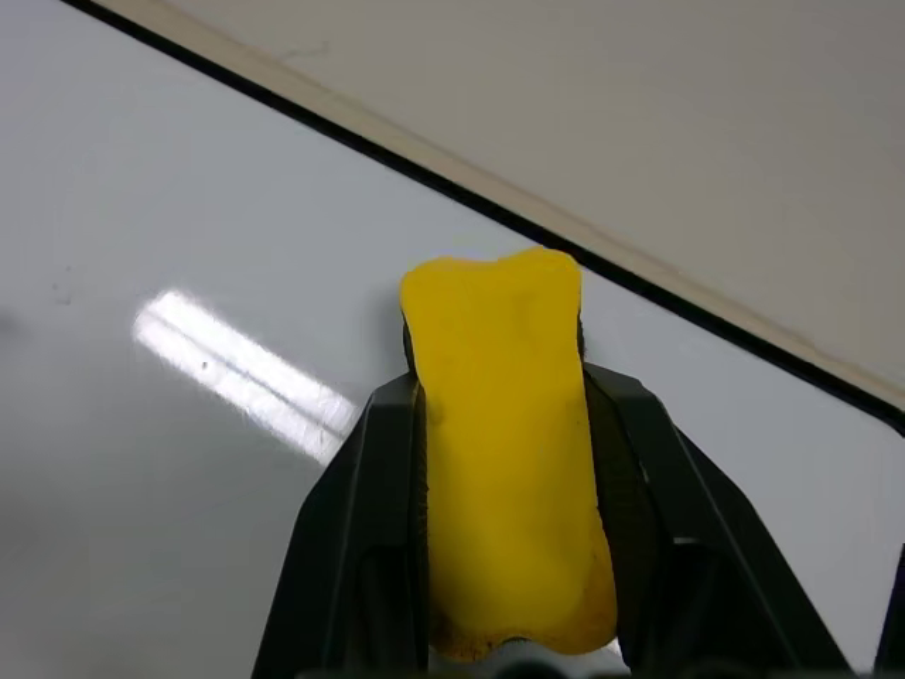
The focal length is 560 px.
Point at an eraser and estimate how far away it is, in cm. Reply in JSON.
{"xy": [502, 426], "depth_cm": 8.9}
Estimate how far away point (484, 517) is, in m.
0.083
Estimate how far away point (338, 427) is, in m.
0.117
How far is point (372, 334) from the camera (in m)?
0.123
